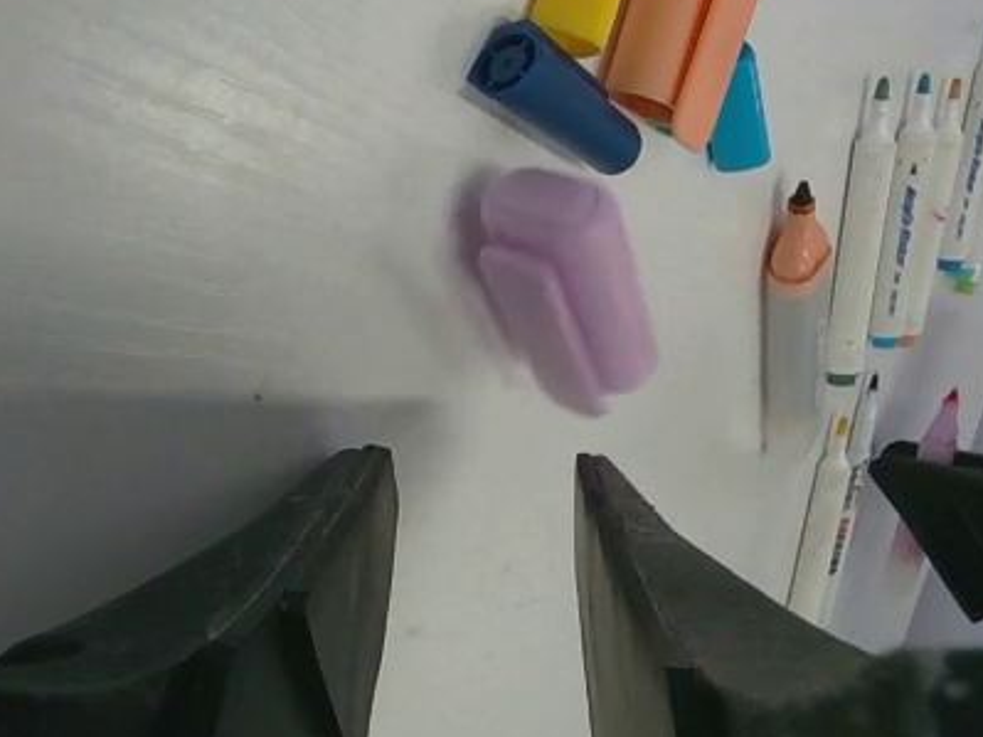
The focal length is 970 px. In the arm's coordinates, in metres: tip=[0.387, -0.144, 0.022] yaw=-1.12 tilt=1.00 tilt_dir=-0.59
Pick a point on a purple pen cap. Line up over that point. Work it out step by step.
Purple pen cap: at (558, 269)
Going straight down, the gripper lands at: (400, 435)
Gap right in the image ≈ 0.015 m
Gap up in the image ≈ 0.029 m
Image right, in the arm's axes = (cos(yaw), sin(yaw)) = (cos(-1.12), sin(-1.12)) = (0.436, -0.900)
Image up, in the arm's axes = (-sin(yaw), cos(yaw)) = (0.900, 0.436)
Move = gap right × image right + gap up × image up = 0.015 × (0.436, -0.900) + 0.029 × (0.900, 0.436) = (0.033, -0.001) m
Goal = tip + move = (0.387, -0.144) + (0.033, -0.001) = (0.420, -0.145) m
Length of the move = √(0.033² + (-0.001)²) = 0.033 m
Lined up before moving (within 0.02 m)? 0.033 ≥ 0.02, so no
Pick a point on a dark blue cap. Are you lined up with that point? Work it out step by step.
Dark blue cap: at (525, 72)
Going straight down, the gripper lands at: (400, 435)
Gap right in the image ≈ 0.018 m
Gap up in the image ≈ 0.057 m
Image right, in the arm's axes = (cos(yaw), sin(yaw)) = (cos(-1.12), sin(-1.12)) = (0.436, -0.900)
Image up, in the arm's axes = (-sin(yaw), cos(yaw)) = (0.900, 0.436)
Move = gap right × image right + gap up × image up = 0.018 × (0.436, -0.900) + 0.057 × (0.900, 0.436) = (0.059, 0.009) m
Goal = tip + move = (0.387, -0.144) + (0.059, 0.009) = (0.446, -0.135) m
Length of the move = √(0.059² + 0.009²) = 0.060 m
Lined up (within 0.02 m)? 0.060 ≥ 0.02, so no
